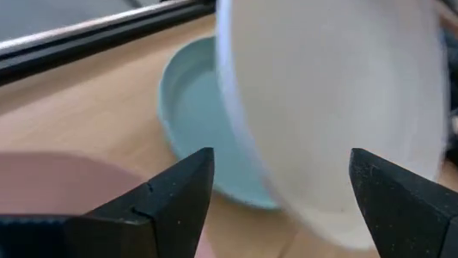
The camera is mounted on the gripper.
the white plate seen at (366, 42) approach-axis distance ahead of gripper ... 107 millimeters
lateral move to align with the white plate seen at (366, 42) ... right 65 millimeters
